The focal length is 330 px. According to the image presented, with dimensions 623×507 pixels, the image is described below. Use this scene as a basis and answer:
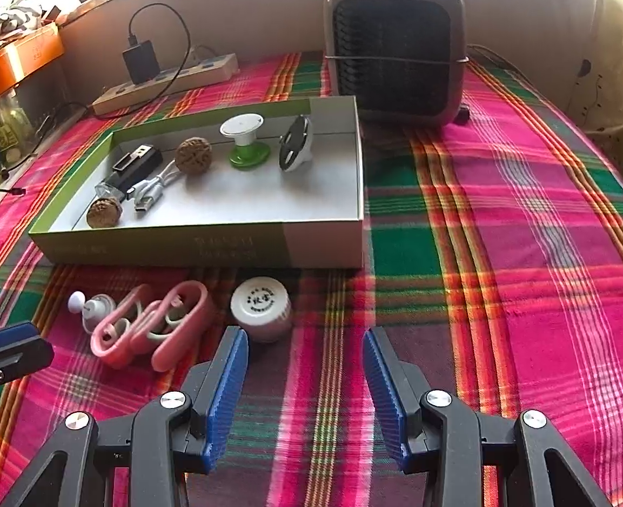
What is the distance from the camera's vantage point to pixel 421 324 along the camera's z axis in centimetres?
14.9

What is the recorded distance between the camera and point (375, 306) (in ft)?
0.52

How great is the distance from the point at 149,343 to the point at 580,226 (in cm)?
27.1

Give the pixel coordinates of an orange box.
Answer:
(7, 61)

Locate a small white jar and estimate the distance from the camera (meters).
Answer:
[261,308], 0.144 meters

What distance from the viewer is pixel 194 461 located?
0.06 m

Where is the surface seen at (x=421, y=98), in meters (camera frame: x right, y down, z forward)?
(0.088, -0.124, 0.236)

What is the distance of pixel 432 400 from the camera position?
7.6 centimetres

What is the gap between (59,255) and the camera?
195 millimetres

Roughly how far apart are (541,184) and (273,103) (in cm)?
22.2

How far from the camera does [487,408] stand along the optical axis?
0.12 m

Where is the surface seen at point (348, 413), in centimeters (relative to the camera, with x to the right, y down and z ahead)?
(1.6, 6.6, 12.6)

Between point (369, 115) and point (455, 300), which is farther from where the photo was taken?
point (369, 115)

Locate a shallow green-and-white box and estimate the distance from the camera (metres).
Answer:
[196,248], 0.172 metres

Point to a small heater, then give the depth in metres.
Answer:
(394, 51), 0.218 metres

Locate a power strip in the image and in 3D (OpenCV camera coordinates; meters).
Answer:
(162, 79), at (-0.227, -0.266, 0.423)

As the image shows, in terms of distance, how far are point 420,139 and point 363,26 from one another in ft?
0.34

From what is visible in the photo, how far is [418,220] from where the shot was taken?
194 mm

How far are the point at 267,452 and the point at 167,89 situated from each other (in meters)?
0.49

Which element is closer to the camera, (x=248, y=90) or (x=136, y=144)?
(x=136, y=144)

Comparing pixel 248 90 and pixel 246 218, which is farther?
pixel 248 90

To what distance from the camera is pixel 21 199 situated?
301 mm
